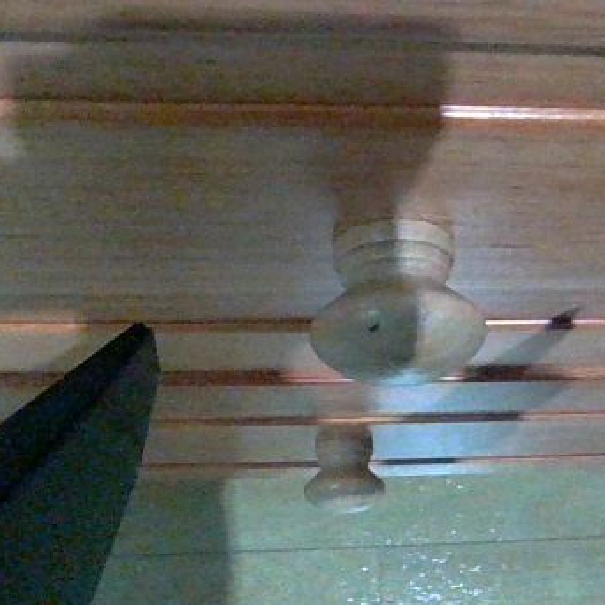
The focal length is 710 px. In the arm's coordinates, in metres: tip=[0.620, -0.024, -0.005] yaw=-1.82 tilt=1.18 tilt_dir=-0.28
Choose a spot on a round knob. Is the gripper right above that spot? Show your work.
Round knob: at (400, 329)
Going straight down, the gripper lands at: (436, 356)
Error right in the image ~ -0.007 m
Error up in the image ~ -0.002 m
Image right, in the arm's axes = (cos(yaw), sin(yaw)) = (cos(-1.82), sin(-1.82)) = (-0.247, -0.969)
Image up, in the arm's axes = (-sin(yaw), cos(yaw)) = (0.969, -0.247)
Move = error right * image right + error up * image up = -0.007 * (-0.247, -0.969) + (-0.002) * (0.969, -0.247) = (0.000, 0.007) m
Goal = tip + move = (0.620, -0.024) + (0.000, 0.007) = (0.620, -0.017) m
Length of the move = sqrt(0.000**2 + 0.007**2) = 0.007 m
Lined up (within 0.02 m)? 0.007 < 0.02, so yes
